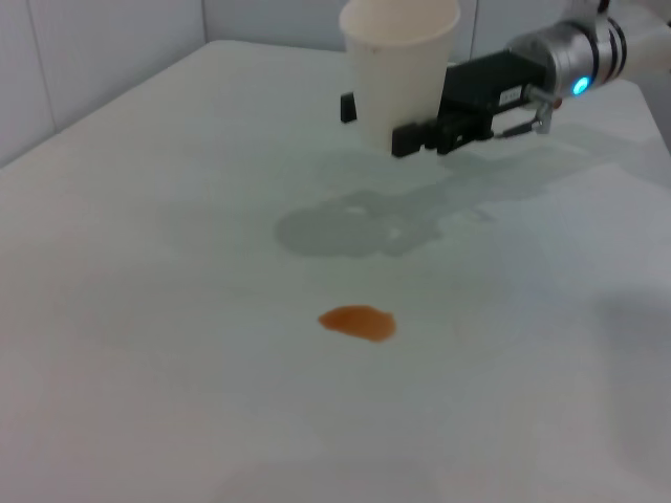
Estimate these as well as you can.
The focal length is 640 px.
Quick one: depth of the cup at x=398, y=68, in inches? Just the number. 14.5
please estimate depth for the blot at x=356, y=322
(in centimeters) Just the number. 40.0
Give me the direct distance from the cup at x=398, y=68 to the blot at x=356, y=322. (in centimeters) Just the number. 15.4
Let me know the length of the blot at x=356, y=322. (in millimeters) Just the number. 45
